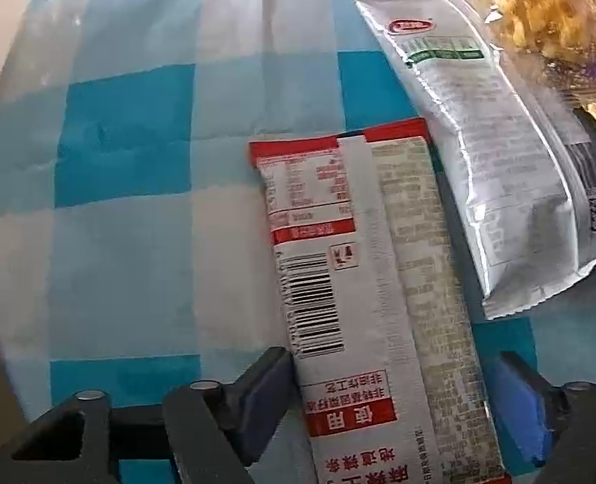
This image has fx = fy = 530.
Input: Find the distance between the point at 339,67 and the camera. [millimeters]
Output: Around 190 millimeters
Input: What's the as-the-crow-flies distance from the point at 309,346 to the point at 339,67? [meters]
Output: Around 0.102 meters
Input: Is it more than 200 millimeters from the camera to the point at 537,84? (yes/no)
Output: No
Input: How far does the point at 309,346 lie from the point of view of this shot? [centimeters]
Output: Around 15.8 centimeters
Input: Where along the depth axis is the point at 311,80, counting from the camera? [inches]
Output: Around 7.4 inches
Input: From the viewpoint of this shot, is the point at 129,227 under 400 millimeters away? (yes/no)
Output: Yes
